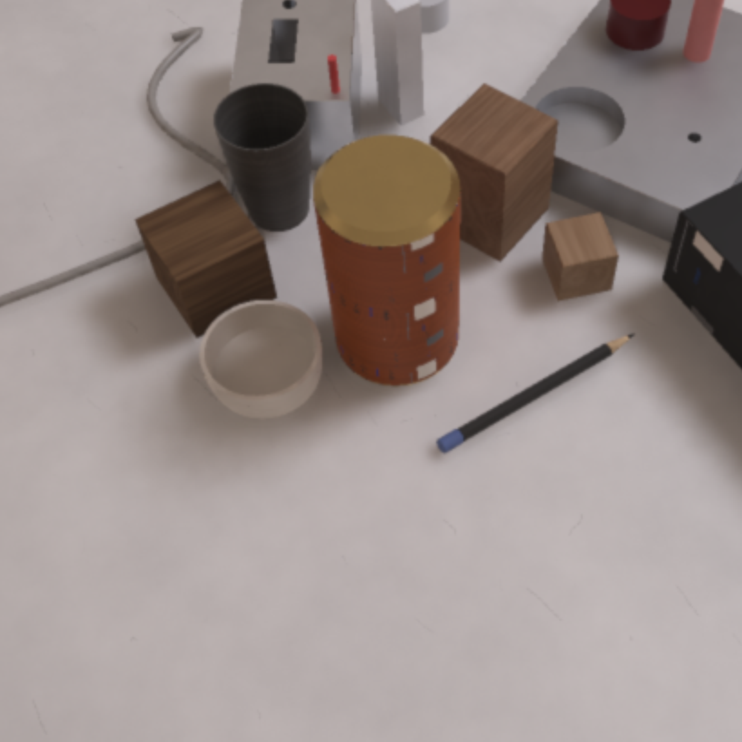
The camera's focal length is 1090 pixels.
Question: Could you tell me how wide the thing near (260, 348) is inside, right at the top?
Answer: ~0.057 m

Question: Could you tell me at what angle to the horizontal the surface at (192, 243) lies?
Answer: ~0°

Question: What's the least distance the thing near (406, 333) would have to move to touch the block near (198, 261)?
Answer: ~0.039 m

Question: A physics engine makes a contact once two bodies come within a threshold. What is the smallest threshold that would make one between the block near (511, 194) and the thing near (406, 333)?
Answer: ~0.042 m

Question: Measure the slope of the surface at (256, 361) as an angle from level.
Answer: ~0°

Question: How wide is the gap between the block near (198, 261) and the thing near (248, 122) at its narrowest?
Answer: ~0.009 m

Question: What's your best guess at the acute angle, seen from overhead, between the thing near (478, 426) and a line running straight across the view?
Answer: ~31°

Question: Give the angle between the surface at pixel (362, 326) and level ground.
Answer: ~90°

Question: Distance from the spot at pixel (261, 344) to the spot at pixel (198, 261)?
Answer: ~0.057 m

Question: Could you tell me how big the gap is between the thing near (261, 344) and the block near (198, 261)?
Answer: ~0.009 m

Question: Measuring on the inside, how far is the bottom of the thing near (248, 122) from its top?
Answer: ~0.065 m

